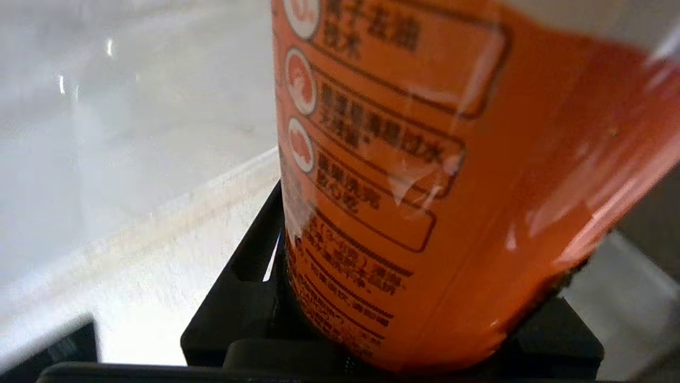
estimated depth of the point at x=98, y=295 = 18.6 in.
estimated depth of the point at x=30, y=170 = 13.8 in.
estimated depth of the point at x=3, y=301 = 17.2 in.
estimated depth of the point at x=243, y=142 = 18.3 in.
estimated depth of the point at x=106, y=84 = 12.9 in.
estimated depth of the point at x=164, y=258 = 19.2 in.
